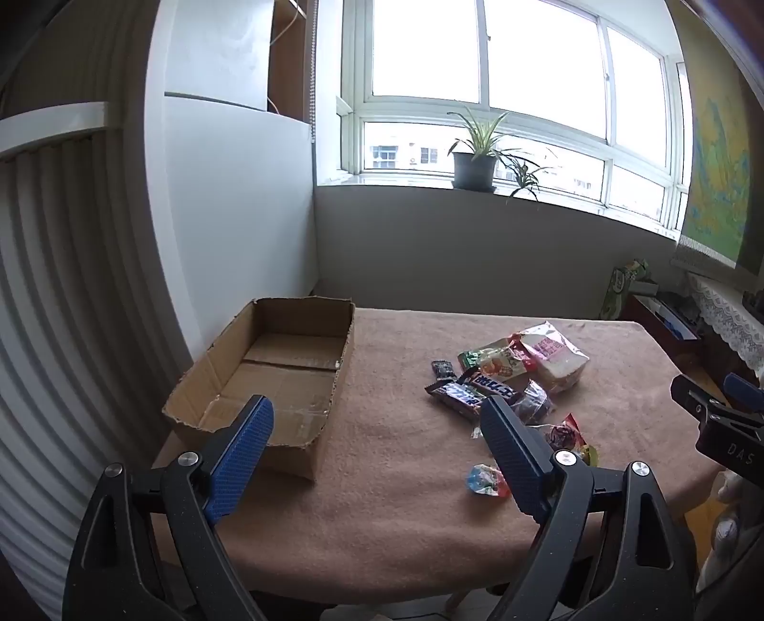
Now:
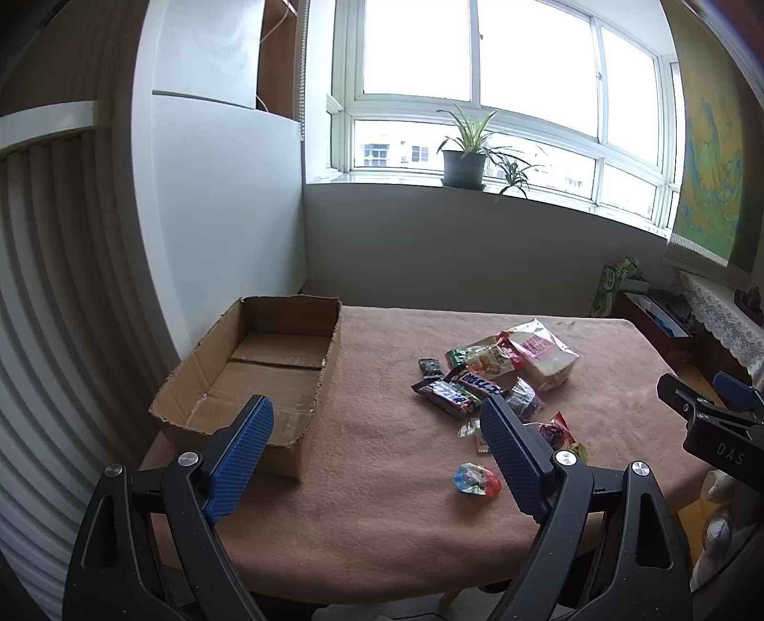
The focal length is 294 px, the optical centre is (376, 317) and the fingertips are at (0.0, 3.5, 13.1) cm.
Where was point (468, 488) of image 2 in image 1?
[481, 489]
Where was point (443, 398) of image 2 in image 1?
[456, 399]
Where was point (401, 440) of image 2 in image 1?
[414, 441]
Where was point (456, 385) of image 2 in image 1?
[469, 387]
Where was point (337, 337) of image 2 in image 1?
[351, 339]
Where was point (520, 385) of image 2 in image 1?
[532, 387]
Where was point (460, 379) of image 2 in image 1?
[472, 381]
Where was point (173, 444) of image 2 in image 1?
[186, 444]
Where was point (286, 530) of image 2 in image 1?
[299, 531]
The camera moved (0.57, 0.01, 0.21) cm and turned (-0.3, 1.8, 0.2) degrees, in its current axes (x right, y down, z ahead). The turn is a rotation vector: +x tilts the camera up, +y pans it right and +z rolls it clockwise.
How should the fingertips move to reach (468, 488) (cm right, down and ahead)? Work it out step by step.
Match in image 1: (481, 489)
Lens distortion: too large to triangulate
Estimated depth ≈ 21.9 cm
Right of the camera ≈ 8.1 cm
Down from the camera ≈ 15.1 cm
From the fingertips = (right, down, depth) - fingertips = (8.1, 15.1, 21.9) - (0.0, 3.5, 13.1) = (8.1, 11.6, 8.8) cm
Between the fingers? no
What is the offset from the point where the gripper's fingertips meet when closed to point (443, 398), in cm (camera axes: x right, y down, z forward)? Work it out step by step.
Match in image 1: (456, 399)
Lens distortion: small
Without the rotation = (456, 399) rotated by (0.3, -1.8, -0.2) degrees = (446, 396)
Shift in x = 446 - 443 = 3 px, too small to triangulate
Estimated depth ≈ 32.1 cm
Right of the camera ≈ 7.6 cm
Down from the camera ≈ 9.2 cm
From the fingertips = (right, down, depth) - fingertips = (7.6, 9.2, 32.1) - (0.0, 3.5, 13.1) = (7.6, 5.7, 19.0) cm
Between the fingers? no
